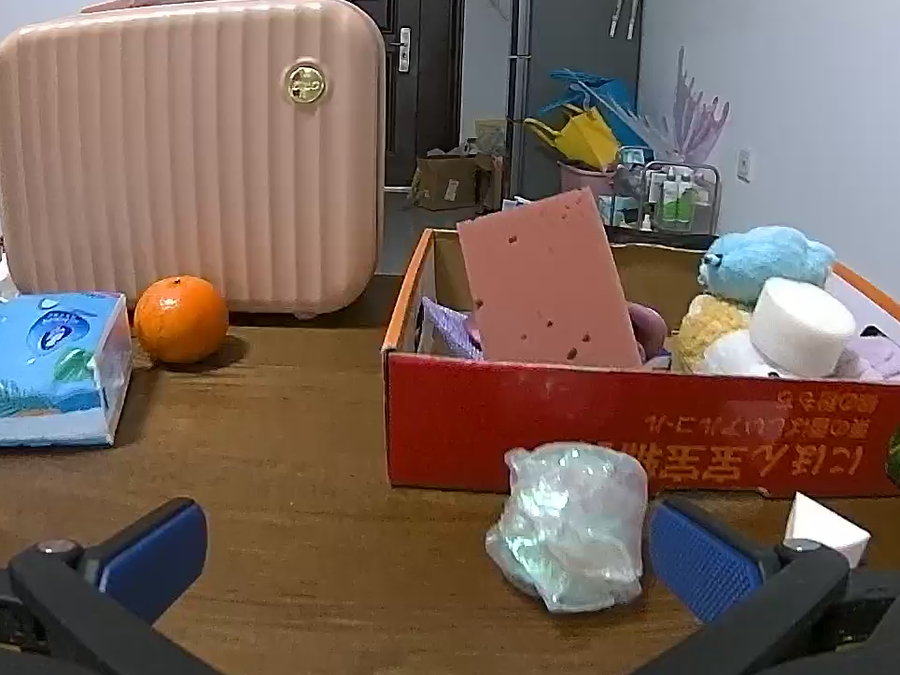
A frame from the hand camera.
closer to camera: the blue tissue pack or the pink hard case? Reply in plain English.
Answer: The blue tissue pack is in front.
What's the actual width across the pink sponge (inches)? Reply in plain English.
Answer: Just about 2.8 inches.
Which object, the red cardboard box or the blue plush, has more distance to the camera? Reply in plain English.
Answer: The blue plush lies farther out.
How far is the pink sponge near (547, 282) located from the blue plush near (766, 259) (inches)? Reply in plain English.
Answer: Roughly 6.1 inches in a straight line.
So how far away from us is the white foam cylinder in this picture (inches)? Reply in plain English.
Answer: Close to 13.5 inches.
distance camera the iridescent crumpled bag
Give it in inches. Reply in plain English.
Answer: About 9.3 inches from the camera.
